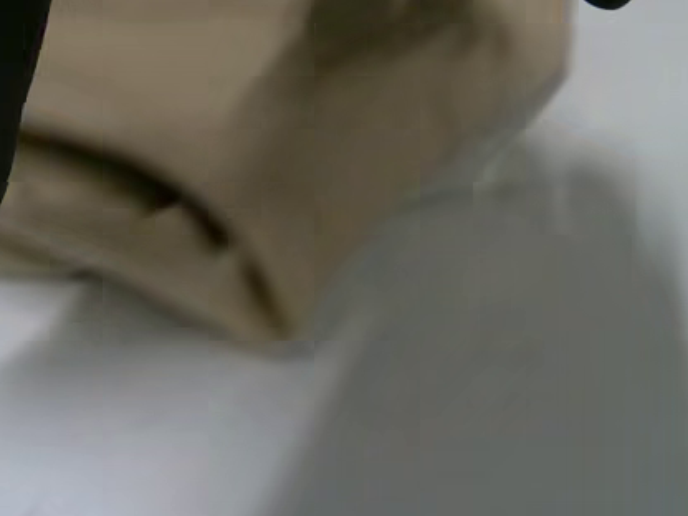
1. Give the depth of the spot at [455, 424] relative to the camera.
approximately 0.117 m
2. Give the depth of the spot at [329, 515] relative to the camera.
approximately 0.102 m
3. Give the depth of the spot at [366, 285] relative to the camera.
approximately 0.147 m
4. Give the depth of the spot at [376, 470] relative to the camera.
approximately 0.109 m
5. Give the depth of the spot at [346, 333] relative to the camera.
approximately 0.134 m
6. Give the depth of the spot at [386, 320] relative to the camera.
approximately 0.138 m
